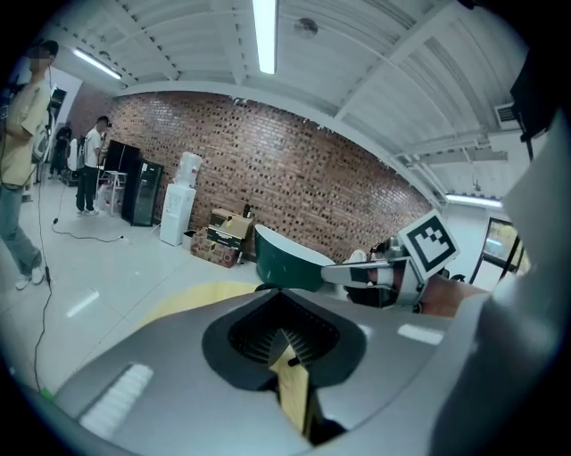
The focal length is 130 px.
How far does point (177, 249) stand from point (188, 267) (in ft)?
1.371

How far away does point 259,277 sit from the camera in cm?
184.2

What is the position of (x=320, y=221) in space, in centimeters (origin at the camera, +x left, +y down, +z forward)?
(-59.1, -8.6, 210.4)

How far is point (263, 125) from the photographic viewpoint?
1.734 m

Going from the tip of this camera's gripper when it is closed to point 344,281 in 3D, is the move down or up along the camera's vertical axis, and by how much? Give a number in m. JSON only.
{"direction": "down", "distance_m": 0.023}

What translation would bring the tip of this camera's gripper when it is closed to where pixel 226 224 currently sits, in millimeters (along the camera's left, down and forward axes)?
(740, -76, 1531)

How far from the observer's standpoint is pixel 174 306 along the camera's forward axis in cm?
30.5

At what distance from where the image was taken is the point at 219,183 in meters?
1.868

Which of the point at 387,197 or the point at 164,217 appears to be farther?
the point at 387,197

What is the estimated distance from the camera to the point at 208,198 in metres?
1.905

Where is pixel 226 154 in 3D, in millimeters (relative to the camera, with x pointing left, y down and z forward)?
(858, -1082, 1786)

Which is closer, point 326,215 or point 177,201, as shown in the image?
point 177,201

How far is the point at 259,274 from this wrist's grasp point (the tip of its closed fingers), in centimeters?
194.3

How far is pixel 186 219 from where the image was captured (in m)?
1.724

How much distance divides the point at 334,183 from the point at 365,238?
3.774 feet

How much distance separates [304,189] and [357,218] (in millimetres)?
1049

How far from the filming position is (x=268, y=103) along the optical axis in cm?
163.7

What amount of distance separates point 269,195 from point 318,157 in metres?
0.960

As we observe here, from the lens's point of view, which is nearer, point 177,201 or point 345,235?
point 177,201

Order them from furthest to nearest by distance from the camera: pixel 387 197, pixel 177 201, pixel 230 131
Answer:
pixel 387 197
pixel 230 131
pixel 177 201

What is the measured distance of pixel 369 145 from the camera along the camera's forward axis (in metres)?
1.876

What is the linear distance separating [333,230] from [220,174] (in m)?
1.980

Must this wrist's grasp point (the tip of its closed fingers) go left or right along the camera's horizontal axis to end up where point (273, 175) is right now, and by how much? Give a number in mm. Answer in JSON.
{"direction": "left", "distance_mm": 158}

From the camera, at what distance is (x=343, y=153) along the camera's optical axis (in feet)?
6.247

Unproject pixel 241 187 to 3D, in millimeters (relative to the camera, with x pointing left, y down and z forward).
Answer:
(628, -584, 1909)

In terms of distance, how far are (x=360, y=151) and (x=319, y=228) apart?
4.888ft

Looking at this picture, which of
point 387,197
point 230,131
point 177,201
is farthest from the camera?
point 387,197
